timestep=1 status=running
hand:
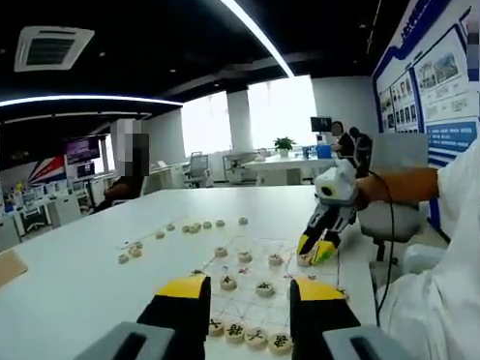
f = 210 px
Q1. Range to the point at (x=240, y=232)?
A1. From the viewpoint of this photo, the point at (x=240, y=232) is 1.7ft away.

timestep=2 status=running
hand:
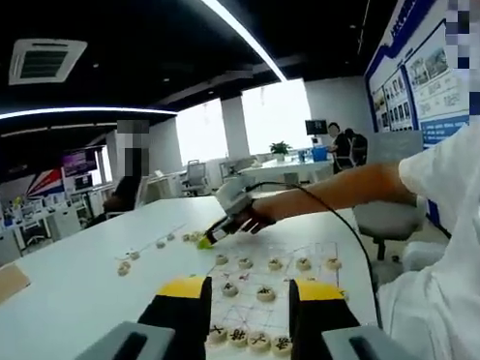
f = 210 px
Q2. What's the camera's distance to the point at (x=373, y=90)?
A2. The point at (x=373, y=90) has a depth from the camera of 11.0ft.

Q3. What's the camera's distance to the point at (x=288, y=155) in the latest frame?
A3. The distance between the camera and the point at (x=288, y=155) in the latest frame comes out to 11.4ft.

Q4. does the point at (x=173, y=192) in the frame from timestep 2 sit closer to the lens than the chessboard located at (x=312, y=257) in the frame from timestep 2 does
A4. Nope

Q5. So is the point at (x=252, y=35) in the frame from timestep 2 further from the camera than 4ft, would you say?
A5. Yep

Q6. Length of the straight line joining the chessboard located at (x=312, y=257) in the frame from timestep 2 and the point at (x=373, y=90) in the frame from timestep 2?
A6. Between the chessboard located at (x=312, y=257) in the frame from timestep 2 and the point at (x=373, y=90) in the frame from timestep 2, the distance is 14.8ft.

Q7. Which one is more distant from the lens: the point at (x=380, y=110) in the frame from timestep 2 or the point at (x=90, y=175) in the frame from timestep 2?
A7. Checking the point at (x=380, y=110) in the frame from timestep 2 against the point at (x=90, y=175) in the frame from timestep 2, the farther from the camera turns out to be the point at (x=380, y=110) in the frame from timestep 2.

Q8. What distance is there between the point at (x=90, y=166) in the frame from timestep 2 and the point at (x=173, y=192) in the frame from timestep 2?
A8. Measured point to point, the point at (x=90, y=166) in the frame from timestep 2 and the point at (x=173, y=192) in the frame from timestep 2 are 6.5ft apart.

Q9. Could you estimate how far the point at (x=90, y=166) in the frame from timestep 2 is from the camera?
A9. The camera sees the point at (x=90, y=166) in the frame from timestep 2 at a depth of 8.5ft.

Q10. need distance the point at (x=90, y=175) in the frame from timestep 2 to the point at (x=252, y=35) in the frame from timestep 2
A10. A string stretched from the point at (x=90, y=175) in the frame from timestep 2 to the point at (x=252, y=35) in the frame from timestep 2 would measure 10.4ft.

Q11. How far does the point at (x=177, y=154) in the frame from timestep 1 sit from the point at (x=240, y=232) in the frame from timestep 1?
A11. The distance separating the point at (x=240, y=232) in the frame from timestep 1 and the point at (x=177, y=154) in the frame from timestep 1 is roughly 19.2ft.

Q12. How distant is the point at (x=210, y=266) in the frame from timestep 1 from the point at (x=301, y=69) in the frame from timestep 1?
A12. The actual distance between the point at (x=301, y=69) in the frame from timestep 1 and the point at (x=210, y=266) in the frame from timestep 1 is close to 16.7ft.

